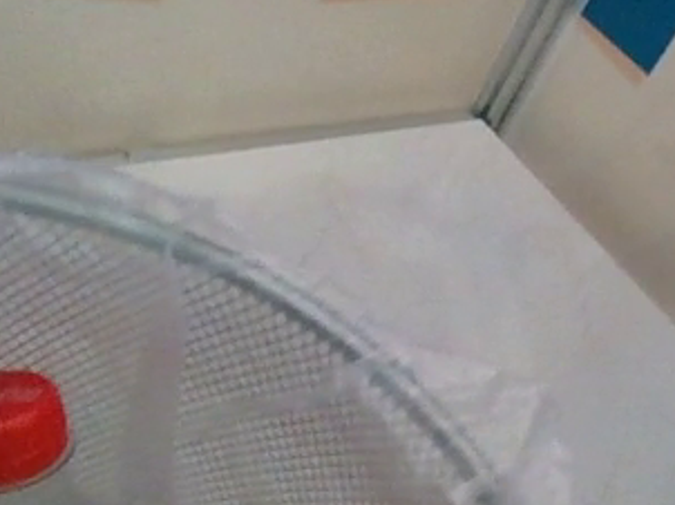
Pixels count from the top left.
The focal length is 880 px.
The difference in camera distance, the point at x=314, y=117 minus the bin near x=360, y=434, is fifty-eight centimetres.
The distance of the bin near x=360, y=434 from the point at x=262, y=271 is about five centimetres.
The distance from the point at x=539, y=338 to the point at x=222, y=157 is twenty-nine centimetres.
The distance of the point at x=119, y=340 from the point at x=533, y=166 is about seventy-four centimetres.
